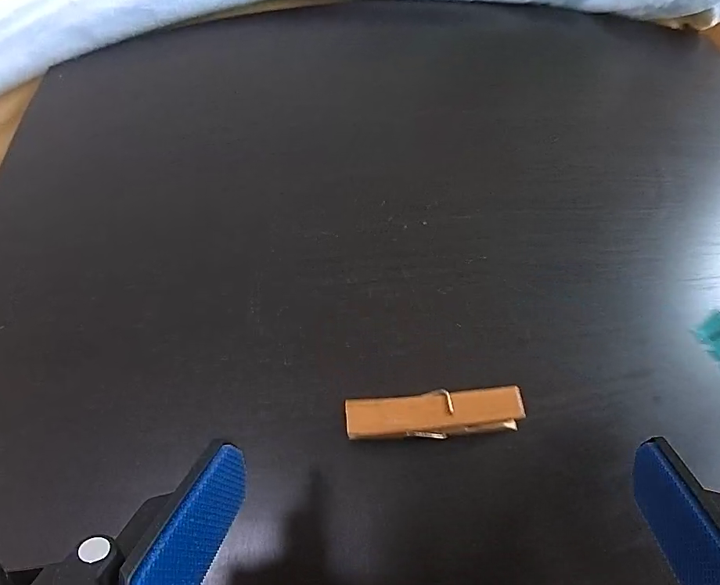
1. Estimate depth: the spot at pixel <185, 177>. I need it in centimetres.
22.7cm
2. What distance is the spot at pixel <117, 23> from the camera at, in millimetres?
292mm
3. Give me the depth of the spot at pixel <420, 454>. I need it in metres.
0.160m
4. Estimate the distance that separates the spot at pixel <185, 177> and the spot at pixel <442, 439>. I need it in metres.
0.173m
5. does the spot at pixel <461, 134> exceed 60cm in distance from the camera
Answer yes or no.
no
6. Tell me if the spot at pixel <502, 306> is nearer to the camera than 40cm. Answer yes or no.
yes
